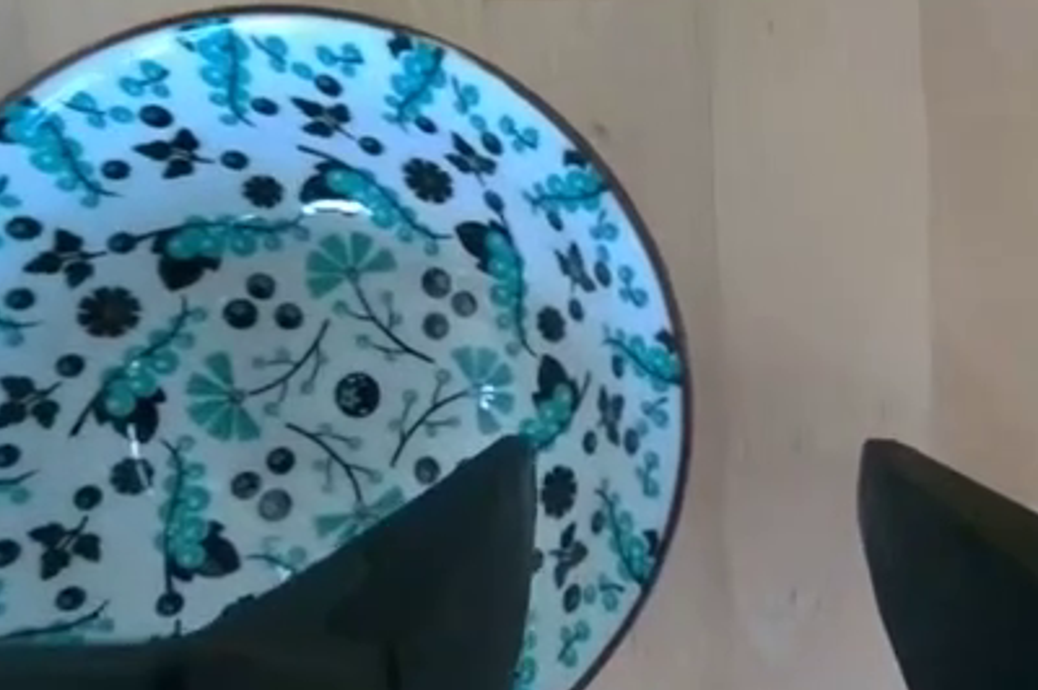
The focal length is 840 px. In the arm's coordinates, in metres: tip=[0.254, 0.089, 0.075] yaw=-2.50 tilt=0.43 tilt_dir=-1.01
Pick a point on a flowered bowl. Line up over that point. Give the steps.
Flowered bowl: pixel (273, 271)
Going straight down, the gripper lands at: (691, 474)
Gap right in the picture ≈ -0.077 m
Gap up in the picture ≈ 0.035 m
Picture right, in the arm's axes = (cos(yaw), sin(yaw)) = (cos(-2.50), sin(-2.50)) = (-0.801, -0.598)
Picture up, in the arm's axes = (-sin(yaw), cos(yaw)) = (0.598, -0.801)
Move = gap right × picture right + gap up × picture up = -0.077 × (-0.801, -0.598) + 0.035 × (0.598, -0.801) = (0.083, 0.018) m
New position = tip + move = (0.254, 0.089) + (0.083, 0.018) = (0.337, 0.107) m
Length of the move = √(0.083² + 0.018²) = 0.085 m
Lined up already (within 0.02 m)? 0.085 ≥ 0.02, so no
